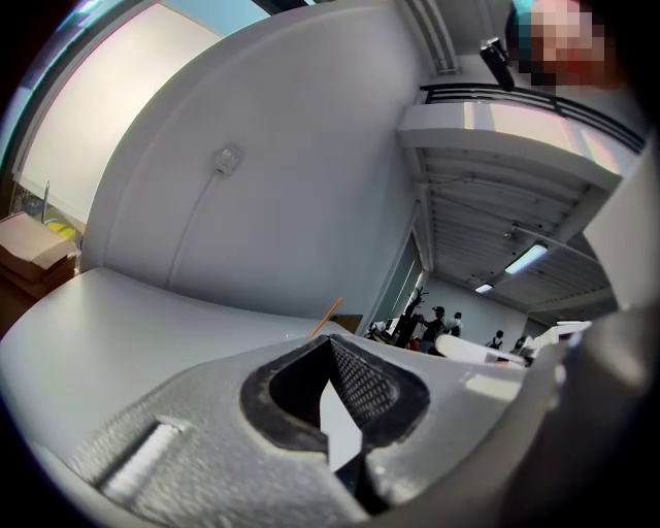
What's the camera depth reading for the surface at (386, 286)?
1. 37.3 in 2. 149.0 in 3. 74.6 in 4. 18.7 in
3.
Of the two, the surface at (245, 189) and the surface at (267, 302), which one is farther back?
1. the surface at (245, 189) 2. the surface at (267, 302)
2.
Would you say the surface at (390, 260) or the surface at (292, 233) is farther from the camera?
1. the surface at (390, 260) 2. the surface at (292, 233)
1.
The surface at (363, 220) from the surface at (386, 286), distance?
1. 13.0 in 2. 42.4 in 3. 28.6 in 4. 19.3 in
2.
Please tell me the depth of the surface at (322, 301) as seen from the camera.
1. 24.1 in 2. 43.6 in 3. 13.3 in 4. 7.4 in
2.
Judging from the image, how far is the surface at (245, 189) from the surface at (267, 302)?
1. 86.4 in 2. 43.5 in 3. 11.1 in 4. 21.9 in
4.
